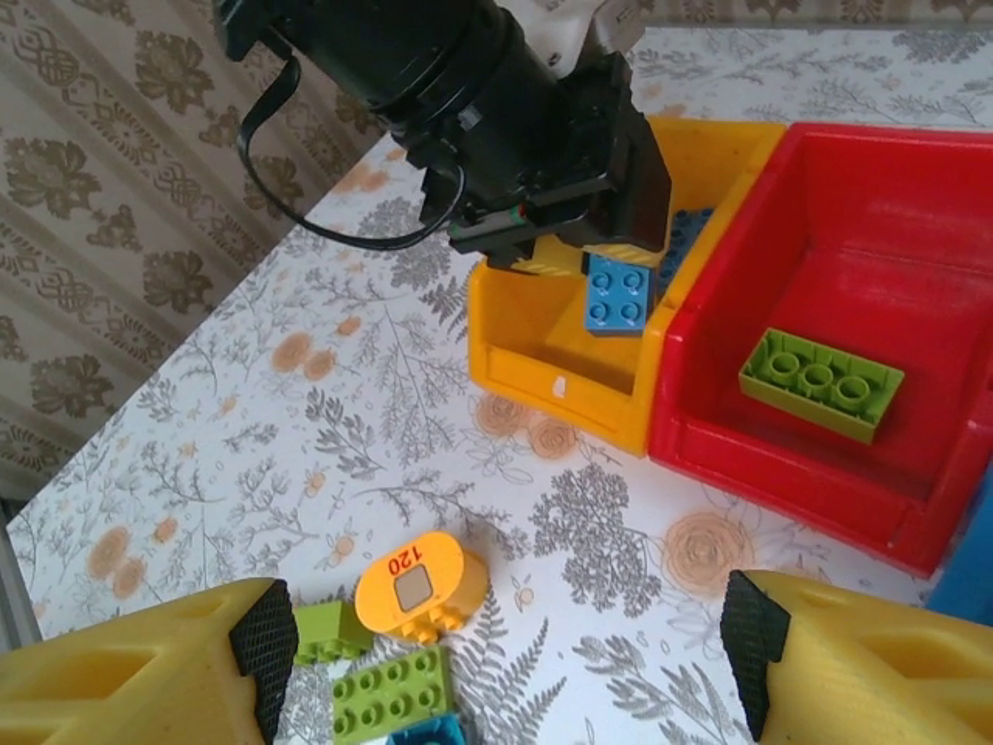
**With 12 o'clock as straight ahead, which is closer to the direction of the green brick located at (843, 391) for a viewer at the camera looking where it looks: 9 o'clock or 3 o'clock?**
3 o'clock

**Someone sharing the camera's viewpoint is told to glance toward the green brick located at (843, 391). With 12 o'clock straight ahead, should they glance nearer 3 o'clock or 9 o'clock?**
3 o'clock

